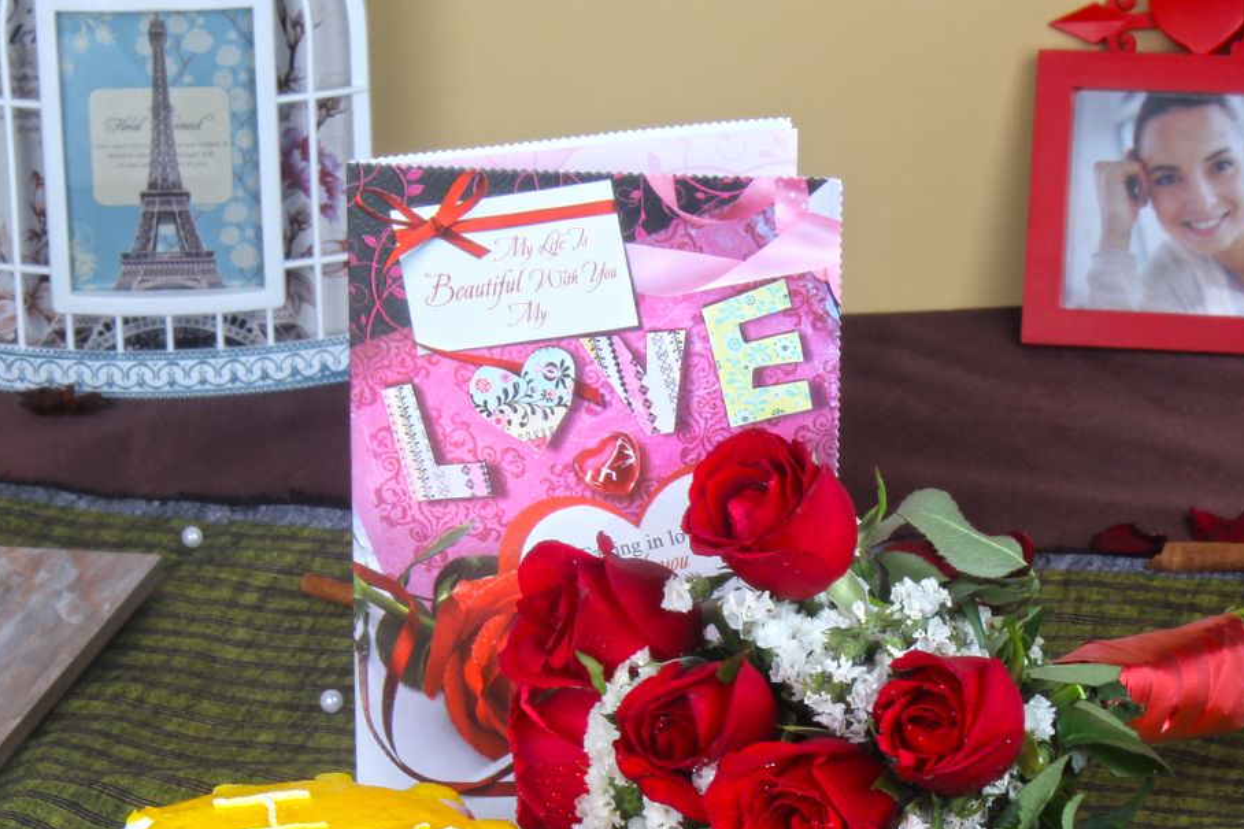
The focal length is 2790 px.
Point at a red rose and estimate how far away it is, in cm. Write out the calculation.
Pixel: (589, 614)
Edge pixels: (513, 624), (695, 610)
Apparent size = sqrt((695 - 513)^2 + (624 - 610)^2) = 183 px
Physical size: about 5.8 cm
Depth = focal length * physical size / apparent size = 2790 * 5.8 / 183 = 88.4 cm
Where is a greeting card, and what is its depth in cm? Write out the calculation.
Pixel: (552, 403)
Edge pixels: (361, 776), (706, 178)
Apparent size = sqrt((706 - 361)^2 + (776 - 178)^2) = 690 px
Physical size: about 25.4 cm
Depth = focal length * physical size / apparent size = 2790 * 25.4 / 690 = 102.7 cm
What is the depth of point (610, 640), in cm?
87.0
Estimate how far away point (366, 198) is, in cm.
101.6
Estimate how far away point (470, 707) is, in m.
1.04
